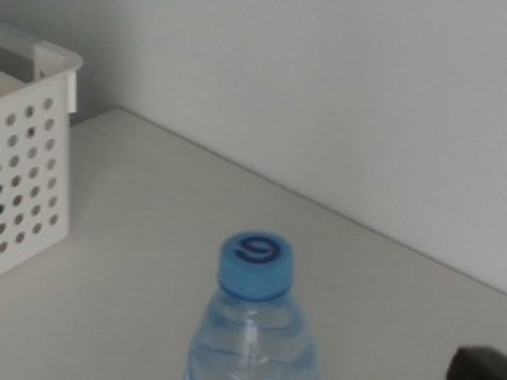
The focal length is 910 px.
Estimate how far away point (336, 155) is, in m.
0.670
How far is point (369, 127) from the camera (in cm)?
63.6
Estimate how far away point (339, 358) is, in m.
0.568
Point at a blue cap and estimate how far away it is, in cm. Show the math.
Location: (252, 252)
Endpoints: (220, 266), (292, 266)
Span in the image = 292 − 220 = 72 px
Real span ≈ 2.9 cm
Distance = focal length × real span ÷ span in the image = 910 × 2.9 ÷ 72 = 36.7 cm
